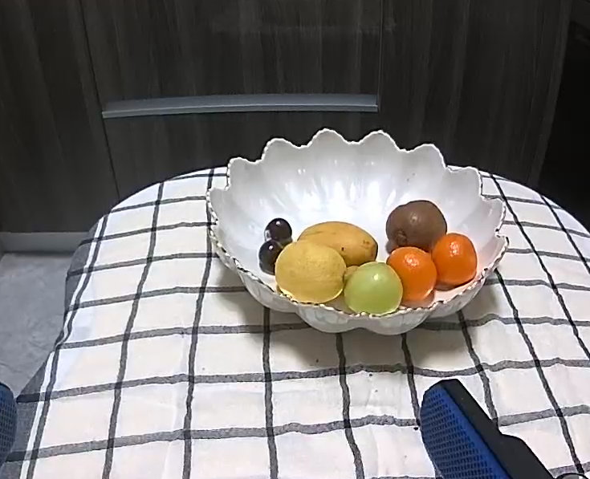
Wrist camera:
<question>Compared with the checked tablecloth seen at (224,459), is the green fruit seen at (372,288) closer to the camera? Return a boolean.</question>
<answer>False</answer>
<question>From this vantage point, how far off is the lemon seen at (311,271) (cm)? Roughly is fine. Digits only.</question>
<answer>40</answer>
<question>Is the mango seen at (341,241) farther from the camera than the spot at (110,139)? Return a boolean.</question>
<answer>False</answer>
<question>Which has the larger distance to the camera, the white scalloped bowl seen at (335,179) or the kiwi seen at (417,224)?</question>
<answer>white scalloped bowl</answer>
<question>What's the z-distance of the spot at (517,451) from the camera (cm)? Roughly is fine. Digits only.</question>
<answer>8</answer>
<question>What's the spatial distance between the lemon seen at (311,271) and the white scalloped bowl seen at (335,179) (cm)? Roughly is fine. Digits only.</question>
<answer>19</answer>
